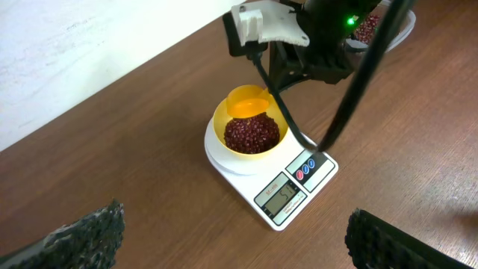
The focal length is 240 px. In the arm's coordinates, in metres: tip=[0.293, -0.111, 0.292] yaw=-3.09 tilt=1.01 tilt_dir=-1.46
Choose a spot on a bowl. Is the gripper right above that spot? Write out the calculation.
Bowl: at (221, 118)
Going straight down, the gripper lands at: (259, 265)
Error right in the picture ≈ -0.053 m
Error up in the picture ≈ 0.214 m
Picture right, in the arm's axes = (cos(yaw), sin(yaw)) = (cos(-3.09), sin(-3.09)) = (-0.999, -0.052)
Picture up, in the arm's axes = (-sin(yaw), cos(yaw)) = (0.052, -0.999)
Move = error right * picture right + error up * picture up = -0.053 * (-0.999, -0.052) + 0.214 * (0.052, -0.999) = (0.064, -0.211) m
Target = tip + move = (0.293, -0.111) + (0.064, -0.211) = (0.357, -0.322) m
Distance to move = sqrt(0.064^2 + (-0.211)^2) = 0.220 m
Lined up (within 0.02 m)? 0.220 >= 0.02, so no
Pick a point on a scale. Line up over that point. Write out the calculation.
Scale: at (279, 180)
Going straight down, the gripper lands at: (259, 265)
Error right in the picture ≈ 0.037 m
Error up in the picture ≈ 0.121 m
Picture right, in the arm's axes = (cos(yaw), sin(yaw)) = (cos(-3.09), sin(-3.09)) = (-0.999, -0.052)
Picture up, in the arm's axes = (-sin(yaw), cos(yaw)) = (0.052, -0.999)
Move = error right * picture right + error up * picture up = 0.037 * (-0.999, -0.052) + 0.121 * (0.052, -0.999) = (-0.031, -0.123) m
Target = tip + move = (0.293, -0.111) + (-0.031, -0.123) = (0.262, -0.234) m
Distance to move = sqrt((-0.031)^2 + (-0.123)^2) = 0.127 m
Already lined up (within 0.02 m)? 0.127 >= 0.02, so no
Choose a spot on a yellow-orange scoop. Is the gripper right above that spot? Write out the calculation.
Yellow-orange scoop: at (248, 98)
Going straight down, the gripper lands at: (259, 265)
Error right in the picture ≈ -0.006 m
Error up in the picture ≈ 0.216 m
Picture right, in the arm's axes = (cos(yaw), sin(yaw)) = (cos(-3.09), sin(-3.09)) = (-0.999, -0.052)
Picture up, in the arm's axes = (-sin(yaw), cos(yaw)) = (0.052, -0.999)
Move = error right * picture right + error up * picture up = -0.006 * (-0.999, -0.052) + 0.216 * (0.052, -0.999) = (0.017, -0.215) m
Target = tip + move = (0.293, -0.111) + (0.017, -0.215) = (0.310, -0.326) m
Distance to move = sqrt(0.017^2 + (-0.215)^2) = 0.216 m
Lined up (within 0.02 m)? 0.216 >= 0.02, so no
